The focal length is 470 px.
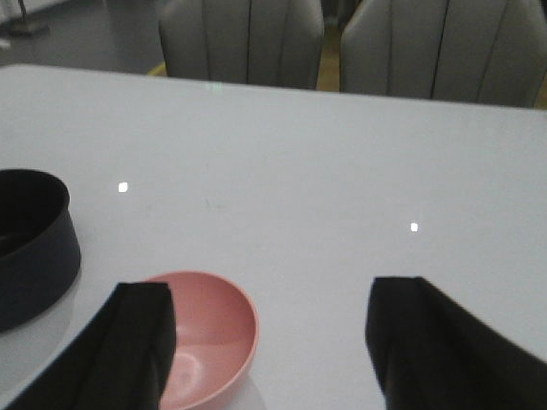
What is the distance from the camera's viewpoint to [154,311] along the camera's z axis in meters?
0.097

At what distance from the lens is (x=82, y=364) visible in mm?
81

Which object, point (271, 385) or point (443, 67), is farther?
point (443, 67)

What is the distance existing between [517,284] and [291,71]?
3.144 feet

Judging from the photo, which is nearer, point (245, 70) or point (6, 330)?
point (6, 330)

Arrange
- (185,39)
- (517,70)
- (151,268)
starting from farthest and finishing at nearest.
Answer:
1. (185,39)
2. (517,70)
3. (151,268)

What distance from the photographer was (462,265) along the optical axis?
1.679 ft

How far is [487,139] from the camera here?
74.0 cm

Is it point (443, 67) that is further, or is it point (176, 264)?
point (443, 67)

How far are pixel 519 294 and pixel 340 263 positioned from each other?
0.174 metres

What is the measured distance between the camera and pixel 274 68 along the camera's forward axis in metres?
1.359

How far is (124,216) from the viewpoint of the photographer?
590mm

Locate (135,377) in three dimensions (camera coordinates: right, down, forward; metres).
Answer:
(-0.023, 0.029, 0.080)

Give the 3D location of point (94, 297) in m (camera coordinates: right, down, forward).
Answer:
(-0.181, 0.093, 0.476)

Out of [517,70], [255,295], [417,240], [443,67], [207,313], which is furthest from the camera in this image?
[443,67]

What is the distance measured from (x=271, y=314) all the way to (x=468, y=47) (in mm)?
1003

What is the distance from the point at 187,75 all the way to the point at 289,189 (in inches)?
34.33

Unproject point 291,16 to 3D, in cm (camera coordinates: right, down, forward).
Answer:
(4.8, -51.1, 126.5)

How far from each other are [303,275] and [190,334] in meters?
0.136

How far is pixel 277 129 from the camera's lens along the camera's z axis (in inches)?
30.82

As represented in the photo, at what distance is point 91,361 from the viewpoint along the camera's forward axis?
0.082 metres

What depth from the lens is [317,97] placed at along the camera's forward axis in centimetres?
89.0

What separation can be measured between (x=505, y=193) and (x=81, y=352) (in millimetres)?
633
